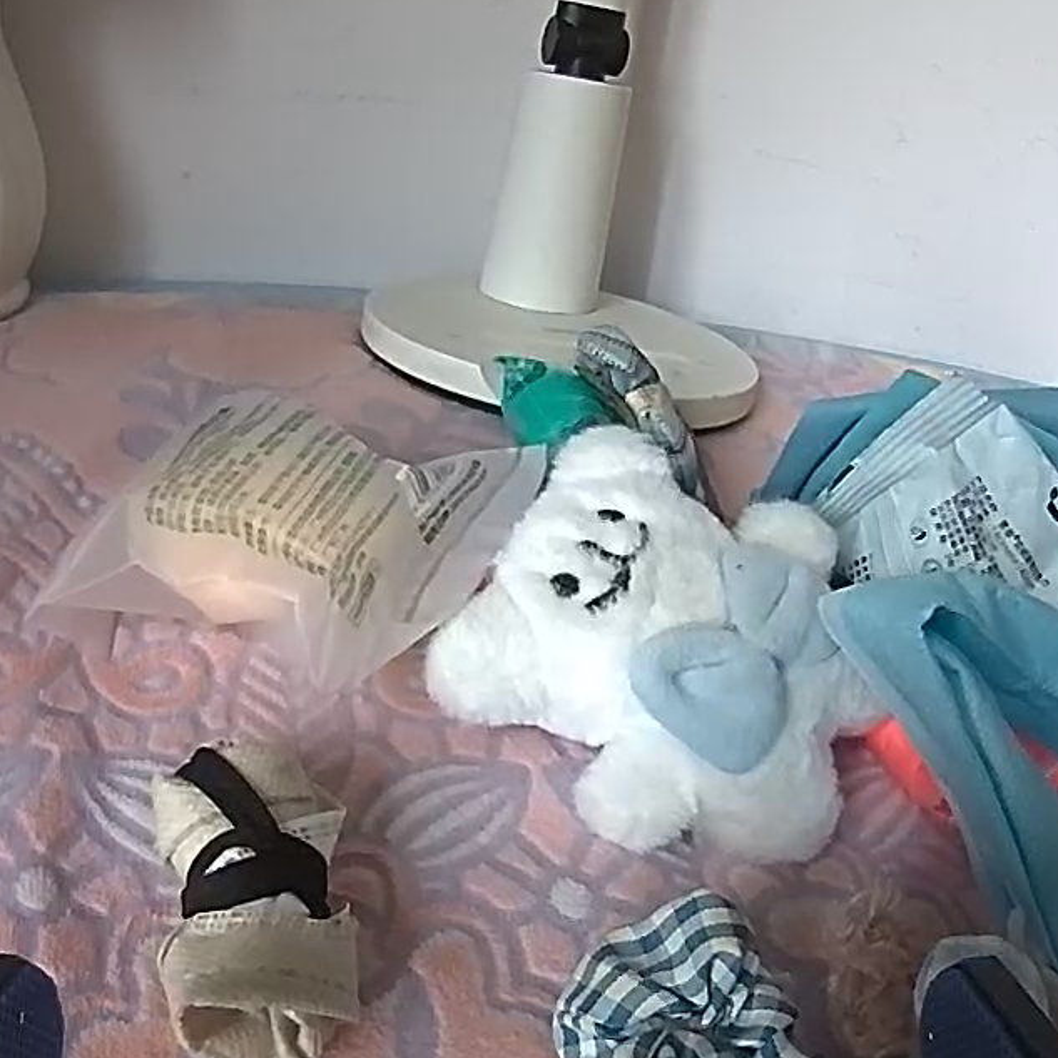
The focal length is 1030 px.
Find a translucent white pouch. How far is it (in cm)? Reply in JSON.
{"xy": [266, 520], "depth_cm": 19.5}
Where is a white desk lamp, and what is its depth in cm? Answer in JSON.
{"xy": [545, 256], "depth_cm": 39.4}
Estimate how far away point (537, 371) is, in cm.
28.9
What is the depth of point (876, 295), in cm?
50.0
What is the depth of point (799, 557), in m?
0.210
